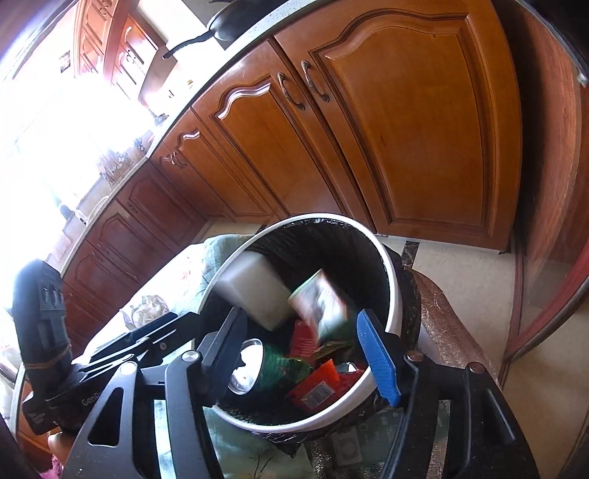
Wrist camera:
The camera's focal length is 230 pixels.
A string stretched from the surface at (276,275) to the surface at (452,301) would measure 51cm.
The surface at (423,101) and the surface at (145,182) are 152cm apart.
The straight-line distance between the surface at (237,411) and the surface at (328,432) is 7cm.
